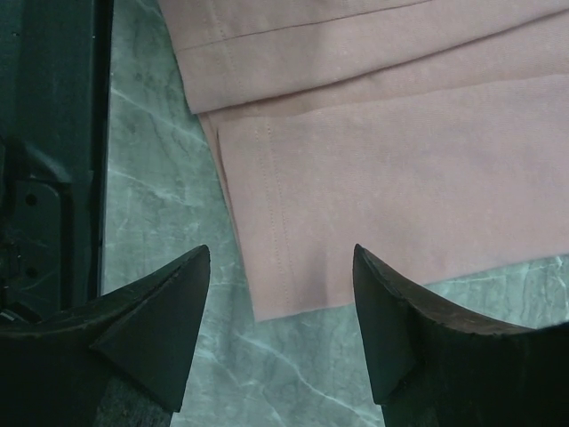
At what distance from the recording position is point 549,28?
0.178 meters

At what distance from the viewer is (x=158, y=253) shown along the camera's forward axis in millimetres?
197

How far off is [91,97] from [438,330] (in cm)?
19.0

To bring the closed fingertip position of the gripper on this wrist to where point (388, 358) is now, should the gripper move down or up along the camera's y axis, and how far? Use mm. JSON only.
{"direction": "down", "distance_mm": 20}

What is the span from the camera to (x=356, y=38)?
176 mm

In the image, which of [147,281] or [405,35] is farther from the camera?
[405,35]

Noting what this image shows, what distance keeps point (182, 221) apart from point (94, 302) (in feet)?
0.345

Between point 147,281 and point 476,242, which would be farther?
point 476,242

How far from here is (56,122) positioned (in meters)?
0.179

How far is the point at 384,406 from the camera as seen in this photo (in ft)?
0.317

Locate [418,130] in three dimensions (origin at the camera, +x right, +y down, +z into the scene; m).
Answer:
(0.068, -0.043, 0.186)

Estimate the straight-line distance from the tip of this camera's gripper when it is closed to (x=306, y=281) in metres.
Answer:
0.060

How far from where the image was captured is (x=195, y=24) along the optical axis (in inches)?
6.77

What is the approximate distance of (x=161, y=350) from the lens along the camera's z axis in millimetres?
96

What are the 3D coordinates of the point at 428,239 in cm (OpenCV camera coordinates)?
(7.8, 1.6, 20.0)

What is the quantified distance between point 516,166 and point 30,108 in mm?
260

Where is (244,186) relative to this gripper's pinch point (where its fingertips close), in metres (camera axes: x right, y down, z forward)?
(-0.020, -0.032, 0.040)

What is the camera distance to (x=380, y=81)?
0.181m

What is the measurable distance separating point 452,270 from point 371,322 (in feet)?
0.376

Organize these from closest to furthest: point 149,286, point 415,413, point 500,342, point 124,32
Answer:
point 500,342
point 415,413
point 149,286
point 124,32

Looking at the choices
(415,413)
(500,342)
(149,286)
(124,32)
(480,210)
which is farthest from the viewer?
(480,210)

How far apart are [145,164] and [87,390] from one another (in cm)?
14.1

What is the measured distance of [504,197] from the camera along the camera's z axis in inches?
7.71

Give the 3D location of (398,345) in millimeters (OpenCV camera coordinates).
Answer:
(25, 32, 83)

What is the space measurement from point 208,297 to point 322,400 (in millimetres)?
99

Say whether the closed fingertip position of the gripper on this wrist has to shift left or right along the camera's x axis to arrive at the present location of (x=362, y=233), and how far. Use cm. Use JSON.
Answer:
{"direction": "right", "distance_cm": 4.5}

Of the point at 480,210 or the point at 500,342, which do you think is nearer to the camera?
the point at 500,342
